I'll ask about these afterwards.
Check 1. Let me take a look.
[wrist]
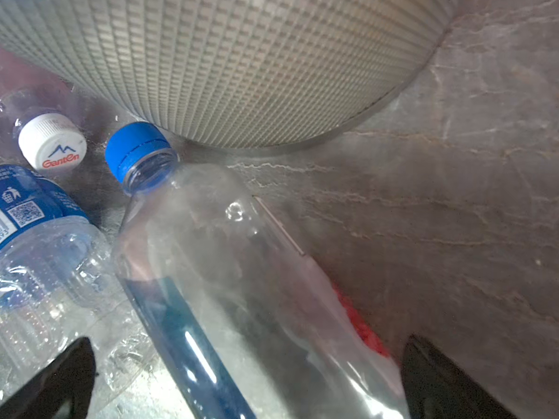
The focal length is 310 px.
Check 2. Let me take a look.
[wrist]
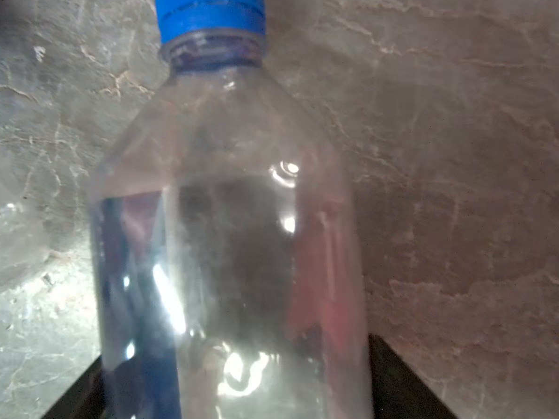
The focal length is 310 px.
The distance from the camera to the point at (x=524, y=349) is 141 millimetres.
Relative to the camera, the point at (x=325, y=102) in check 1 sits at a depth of 131 millimetres.
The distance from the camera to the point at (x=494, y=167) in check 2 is 132 millimetres.
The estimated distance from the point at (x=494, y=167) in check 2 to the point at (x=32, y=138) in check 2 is 180 millimetres.
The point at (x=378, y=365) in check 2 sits 88 millimetres from the camera.
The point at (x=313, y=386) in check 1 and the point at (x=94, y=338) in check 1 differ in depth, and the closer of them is the point at (x=94, y=338) in check 1.
